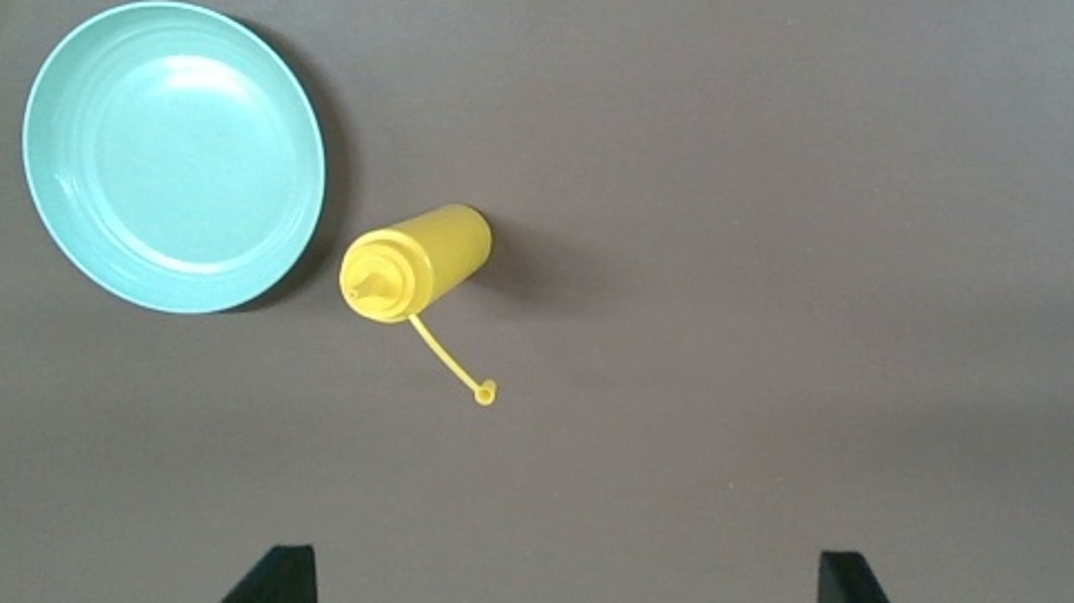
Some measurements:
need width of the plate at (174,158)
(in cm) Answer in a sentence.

The plate at (174,158) has a width of 20.0cm.

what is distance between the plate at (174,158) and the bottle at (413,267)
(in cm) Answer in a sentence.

The actual distance between the plate at (174,158) and the bottle at (413,267) is close to 25.0cm.

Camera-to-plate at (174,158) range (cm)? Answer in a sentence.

Along the camera's viewing axis, the plate at (174,158) is 56.4cm out.

